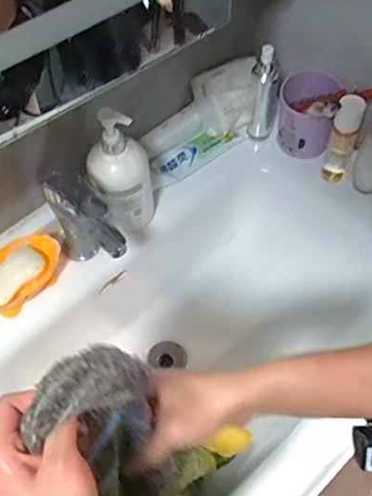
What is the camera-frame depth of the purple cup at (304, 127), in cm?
77.7
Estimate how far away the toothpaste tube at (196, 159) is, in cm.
80.5
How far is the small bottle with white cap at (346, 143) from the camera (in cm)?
73.5
